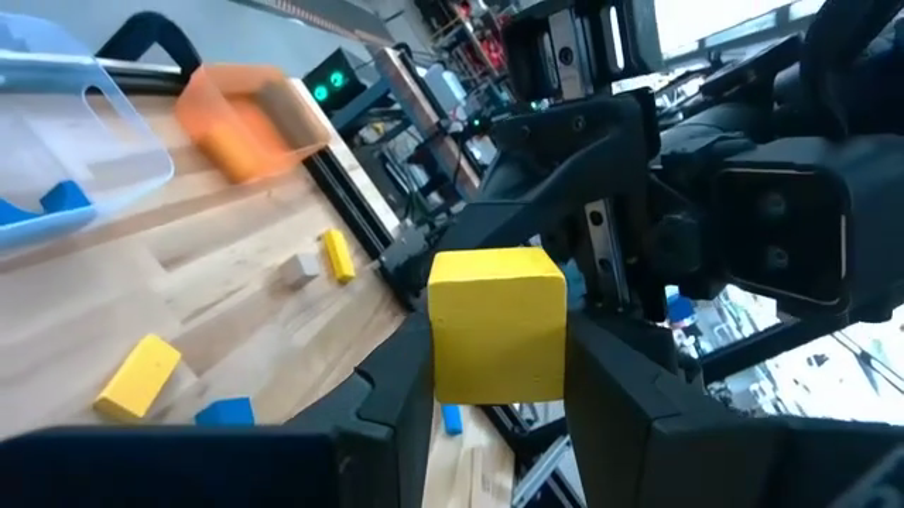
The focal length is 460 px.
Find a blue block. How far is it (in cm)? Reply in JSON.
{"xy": [230, 411], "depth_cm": 35.5}
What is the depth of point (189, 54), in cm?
52.6
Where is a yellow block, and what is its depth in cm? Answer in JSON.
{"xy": [497, 291], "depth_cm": 9.5}
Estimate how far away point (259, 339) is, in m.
0.454
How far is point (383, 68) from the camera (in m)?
1.637
